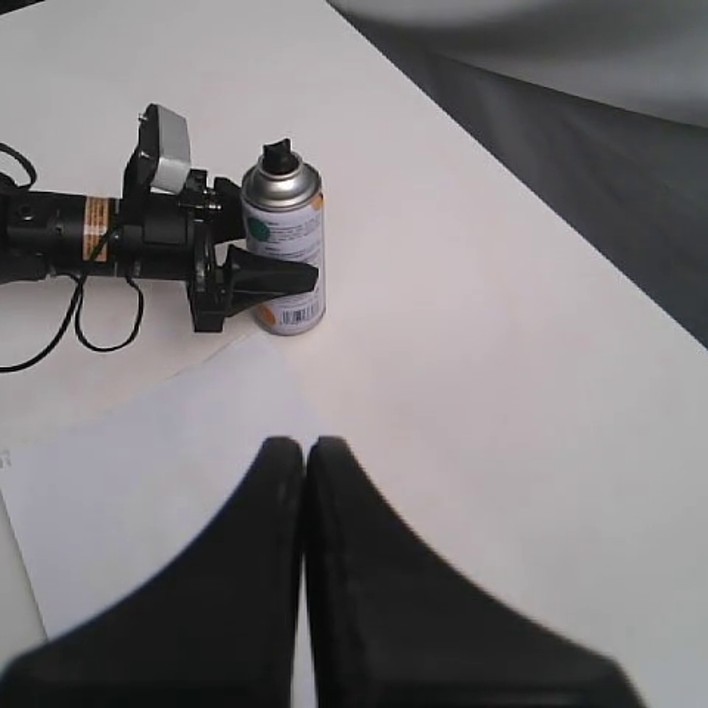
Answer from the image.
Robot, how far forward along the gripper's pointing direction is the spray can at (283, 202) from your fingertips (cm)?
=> 37.9 cm
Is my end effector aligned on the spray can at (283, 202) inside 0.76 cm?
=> no
